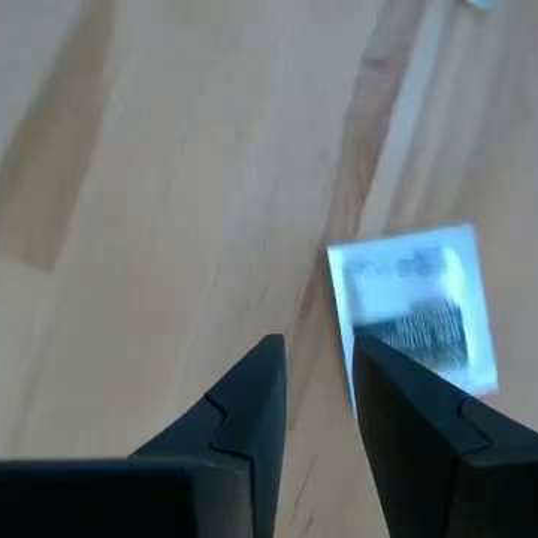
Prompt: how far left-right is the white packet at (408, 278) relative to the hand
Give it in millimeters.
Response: 34 millimeters to the right

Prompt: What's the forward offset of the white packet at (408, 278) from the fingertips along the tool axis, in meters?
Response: around 0.054 meters

